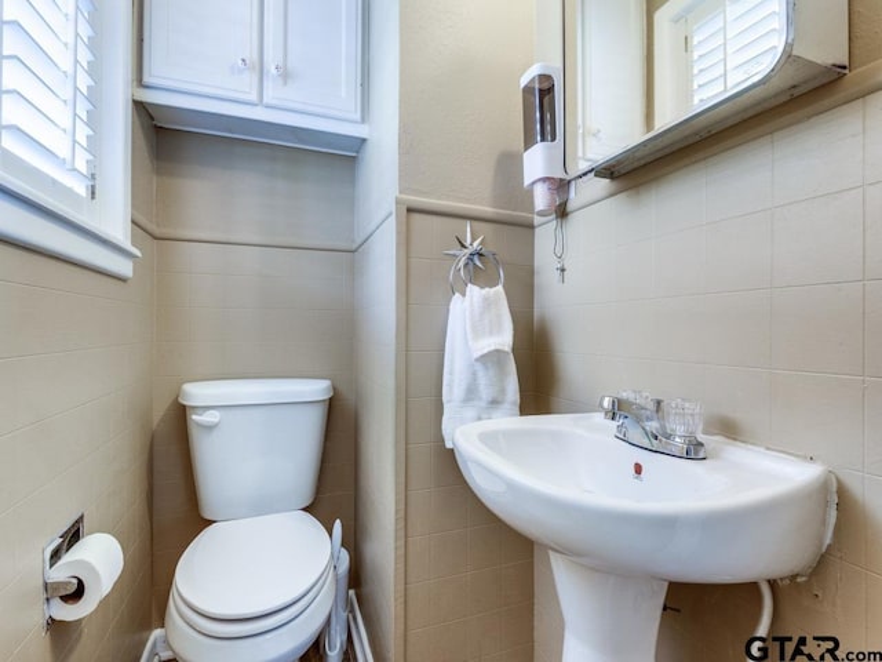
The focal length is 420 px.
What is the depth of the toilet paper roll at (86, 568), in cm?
74.8
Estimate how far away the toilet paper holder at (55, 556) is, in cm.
74.2
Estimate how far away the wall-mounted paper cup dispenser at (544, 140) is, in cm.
102.3
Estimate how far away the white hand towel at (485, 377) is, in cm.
101.0
